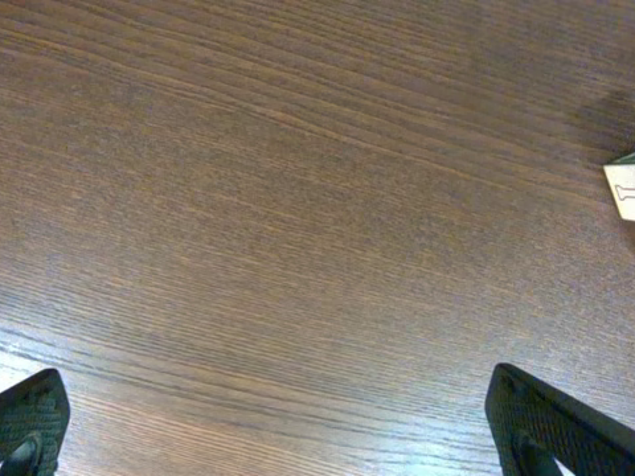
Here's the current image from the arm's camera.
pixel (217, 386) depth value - 24 centimeters
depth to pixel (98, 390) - 24 centimeters
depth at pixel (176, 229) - 23 centimeters
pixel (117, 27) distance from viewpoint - 21 centimeters
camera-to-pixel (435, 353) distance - 25 centimeters
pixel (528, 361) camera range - 25 centimeters
